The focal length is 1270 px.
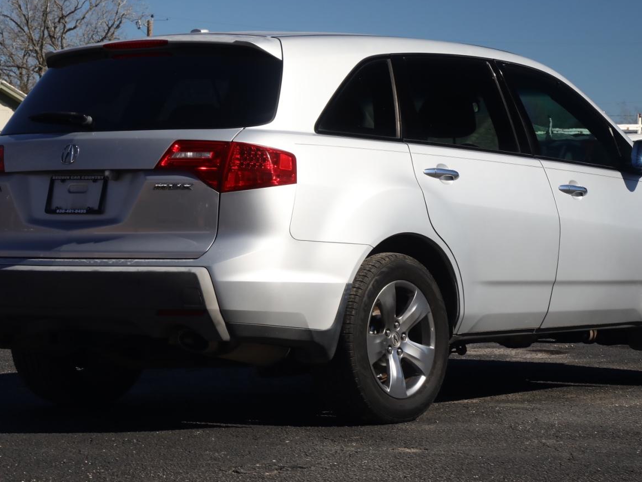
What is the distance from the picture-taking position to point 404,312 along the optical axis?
580cm

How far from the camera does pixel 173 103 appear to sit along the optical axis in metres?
5.58

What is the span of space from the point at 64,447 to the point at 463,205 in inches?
84.4

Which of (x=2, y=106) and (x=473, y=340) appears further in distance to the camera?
(x=2, y=106)

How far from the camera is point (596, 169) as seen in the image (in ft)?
22.8

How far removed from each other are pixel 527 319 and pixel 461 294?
60 centimetres

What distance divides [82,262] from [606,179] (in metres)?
3.06

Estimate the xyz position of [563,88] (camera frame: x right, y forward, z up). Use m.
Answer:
(1.35, 7.03, 0.85)

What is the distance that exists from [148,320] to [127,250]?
31 centimetres

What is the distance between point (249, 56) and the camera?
221 inches

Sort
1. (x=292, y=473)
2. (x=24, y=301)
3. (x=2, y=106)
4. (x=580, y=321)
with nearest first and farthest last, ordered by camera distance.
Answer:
(x=292, y=473) < (x=24, y=301) < (x=580, y=321) < (x=2, y=106)

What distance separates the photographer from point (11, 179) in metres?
5.76

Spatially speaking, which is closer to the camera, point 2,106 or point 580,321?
point 580,321

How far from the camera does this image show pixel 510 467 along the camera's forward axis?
4.79 metres

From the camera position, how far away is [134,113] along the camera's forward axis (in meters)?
5.64

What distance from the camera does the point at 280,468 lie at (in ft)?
15.7

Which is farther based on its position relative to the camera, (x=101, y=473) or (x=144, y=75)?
(x=144, y=75)

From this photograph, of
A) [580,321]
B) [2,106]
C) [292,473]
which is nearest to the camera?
[292,473]

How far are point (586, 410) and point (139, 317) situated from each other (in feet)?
7.96

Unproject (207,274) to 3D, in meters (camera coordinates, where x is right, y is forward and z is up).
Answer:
(-0.46, 5.15, -0.13)

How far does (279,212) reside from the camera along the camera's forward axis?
17.2 ft

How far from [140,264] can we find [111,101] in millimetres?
910

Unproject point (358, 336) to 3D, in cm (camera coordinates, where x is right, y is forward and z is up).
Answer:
(16, 549, -41)
